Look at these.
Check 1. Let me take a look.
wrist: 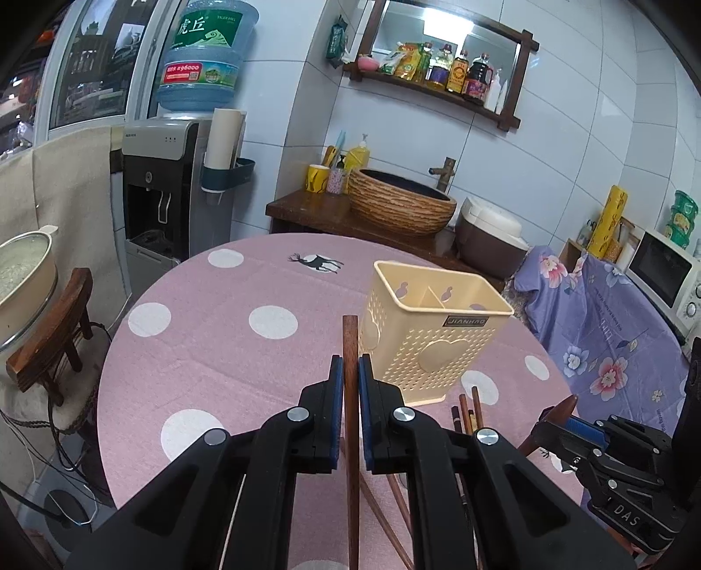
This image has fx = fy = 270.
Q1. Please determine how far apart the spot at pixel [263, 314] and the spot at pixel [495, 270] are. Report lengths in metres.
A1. ~0.672 meters

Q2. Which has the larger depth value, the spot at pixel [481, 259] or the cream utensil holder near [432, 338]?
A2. the spot at pixel [481, 259]

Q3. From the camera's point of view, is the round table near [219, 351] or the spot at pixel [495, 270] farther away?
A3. the spot at pixel [495, 270]

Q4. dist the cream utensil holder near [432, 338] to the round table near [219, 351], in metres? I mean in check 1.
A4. ~0.245 meters

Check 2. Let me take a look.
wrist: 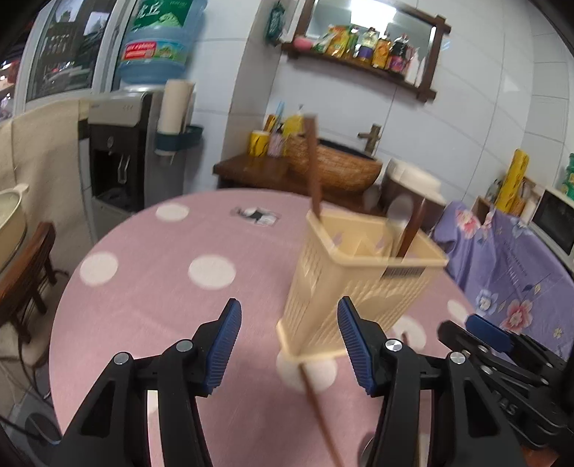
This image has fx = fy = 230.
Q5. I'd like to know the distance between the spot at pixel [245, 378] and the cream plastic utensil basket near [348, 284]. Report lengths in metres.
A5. ~0.147 meters

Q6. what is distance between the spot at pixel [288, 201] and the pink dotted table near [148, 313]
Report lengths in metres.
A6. ~0.454 meters

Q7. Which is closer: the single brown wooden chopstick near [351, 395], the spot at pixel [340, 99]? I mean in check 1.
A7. the single brown wooden chopstick near [351, 395]

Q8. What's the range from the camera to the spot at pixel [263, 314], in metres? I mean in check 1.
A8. ~0.376 meters

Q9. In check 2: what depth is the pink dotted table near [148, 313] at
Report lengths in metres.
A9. ~0.227 meters

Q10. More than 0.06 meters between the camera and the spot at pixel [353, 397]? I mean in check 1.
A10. yep

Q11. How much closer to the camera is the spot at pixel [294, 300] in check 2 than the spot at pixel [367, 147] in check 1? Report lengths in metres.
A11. 0.823 meters

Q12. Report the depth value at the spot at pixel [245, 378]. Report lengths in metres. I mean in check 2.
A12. ~0.197 meters

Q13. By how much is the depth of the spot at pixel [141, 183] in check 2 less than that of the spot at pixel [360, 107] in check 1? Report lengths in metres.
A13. 0.336 meters

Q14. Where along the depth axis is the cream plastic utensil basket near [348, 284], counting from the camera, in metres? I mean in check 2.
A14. ~0.160 meters

